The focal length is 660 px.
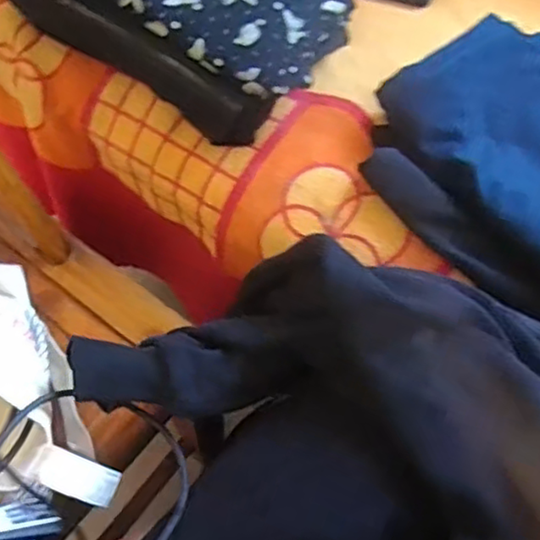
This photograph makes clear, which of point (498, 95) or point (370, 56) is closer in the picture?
point (498, 95)

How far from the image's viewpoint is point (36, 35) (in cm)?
63.7

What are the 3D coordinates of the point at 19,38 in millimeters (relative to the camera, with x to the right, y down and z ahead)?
(-243, -223, 637)

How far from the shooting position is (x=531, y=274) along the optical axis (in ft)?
1.564

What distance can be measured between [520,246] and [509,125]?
113 mm

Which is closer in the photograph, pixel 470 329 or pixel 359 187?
pixel 470 329

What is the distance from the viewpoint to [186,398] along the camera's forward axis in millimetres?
440

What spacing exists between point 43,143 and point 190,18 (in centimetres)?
22.4

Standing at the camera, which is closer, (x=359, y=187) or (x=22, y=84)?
(x=359, y=187)

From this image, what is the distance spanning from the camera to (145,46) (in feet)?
1.798

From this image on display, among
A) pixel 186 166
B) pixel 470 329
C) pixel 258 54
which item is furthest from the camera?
pixel 186 166

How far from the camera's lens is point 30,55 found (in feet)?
2.101

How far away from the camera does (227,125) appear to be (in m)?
0.549

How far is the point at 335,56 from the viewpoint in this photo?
0.628 metres

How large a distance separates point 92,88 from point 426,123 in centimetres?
30.5

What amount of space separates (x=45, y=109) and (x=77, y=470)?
366 mm

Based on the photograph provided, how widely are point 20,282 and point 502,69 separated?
45.8cm

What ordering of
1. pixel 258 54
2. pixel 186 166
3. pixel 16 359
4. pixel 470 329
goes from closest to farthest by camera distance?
pixel 470 329 < pixel 16 359 < pixel 258 54 < pixel 186 166

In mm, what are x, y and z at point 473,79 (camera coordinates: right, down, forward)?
(165, -155, 562)

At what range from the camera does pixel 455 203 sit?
1.687ft

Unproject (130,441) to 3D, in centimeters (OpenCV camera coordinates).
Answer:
(-12.0, 14.7, 55.8)

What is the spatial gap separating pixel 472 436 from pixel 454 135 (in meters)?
0.265

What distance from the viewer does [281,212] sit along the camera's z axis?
56.5 cm
